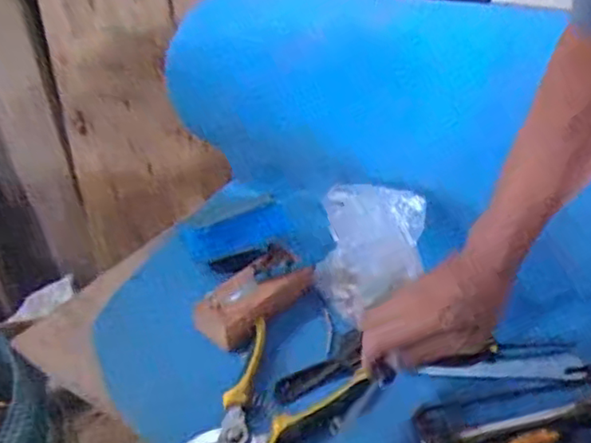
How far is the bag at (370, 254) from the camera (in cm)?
66.5
